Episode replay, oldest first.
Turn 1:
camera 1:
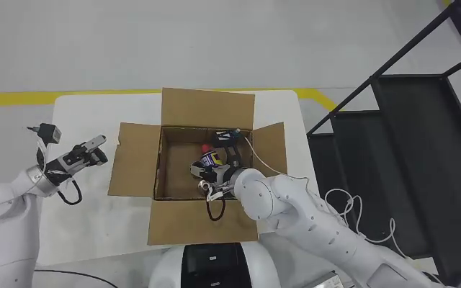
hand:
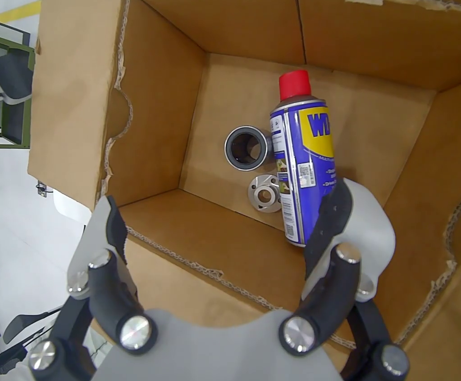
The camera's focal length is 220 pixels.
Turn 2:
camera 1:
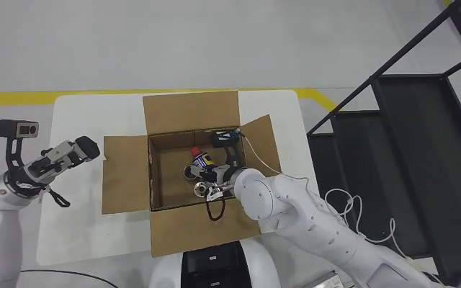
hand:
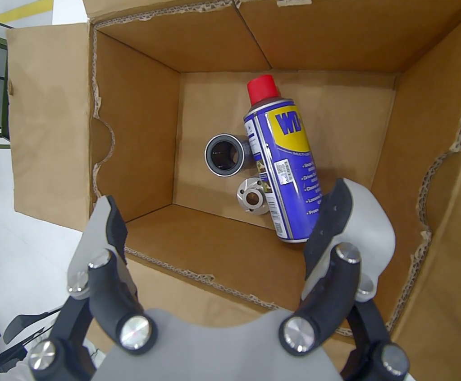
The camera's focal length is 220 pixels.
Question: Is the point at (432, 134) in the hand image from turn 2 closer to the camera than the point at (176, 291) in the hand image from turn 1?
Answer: yes

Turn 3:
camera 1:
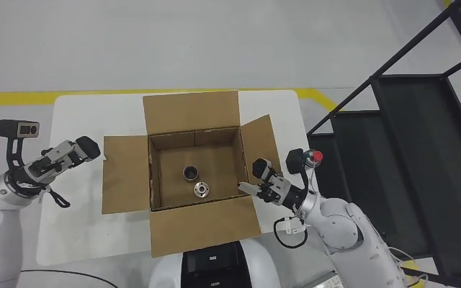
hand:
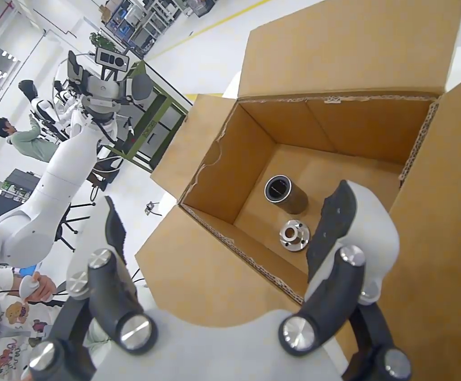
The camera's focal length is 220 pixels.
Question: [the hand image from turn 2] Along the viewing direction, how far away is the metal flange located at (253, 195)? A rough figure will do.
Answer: 317 millimeters

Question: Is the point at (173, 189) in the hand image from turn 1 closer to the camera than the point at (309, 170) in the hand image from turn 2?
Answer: no

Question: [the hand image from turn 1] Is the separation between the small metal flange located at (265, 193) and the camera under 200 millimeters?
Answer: no

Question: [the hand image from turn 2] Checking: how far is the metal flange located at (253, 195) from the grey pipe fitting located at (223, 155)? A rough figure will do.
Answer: 77 millimeters

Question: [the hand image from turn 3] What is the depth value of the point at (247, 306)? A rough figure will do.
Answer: 226 millimeters

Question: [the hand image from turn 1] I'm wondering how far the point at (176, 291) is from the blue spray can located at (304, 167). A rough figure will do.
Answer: 179 millimeters

